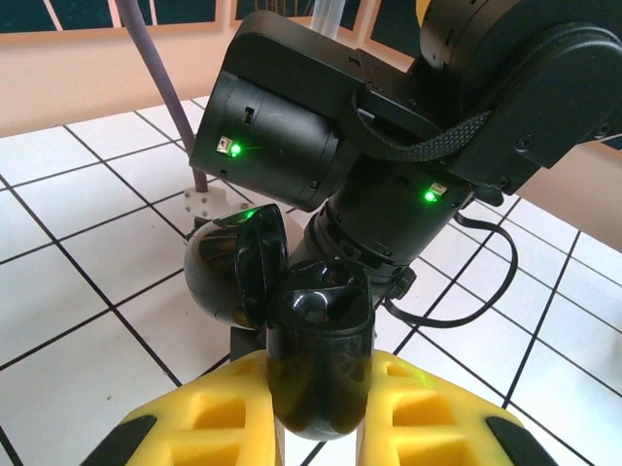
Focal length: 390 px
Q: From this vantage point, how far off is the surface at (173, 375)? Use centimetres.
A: 29.8 cm
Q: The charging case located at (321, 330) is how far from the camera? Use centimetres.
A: 6.5 cm
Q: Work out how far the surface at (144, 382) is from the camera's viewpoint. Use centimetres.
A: 28.9 cm
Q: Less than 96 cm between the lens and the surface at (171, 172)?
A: yes
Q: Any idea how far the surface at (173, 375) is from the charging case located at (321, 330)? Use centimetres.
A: 27.2 cm
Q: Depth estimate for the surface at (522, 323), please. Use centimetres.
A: 42.2 cm
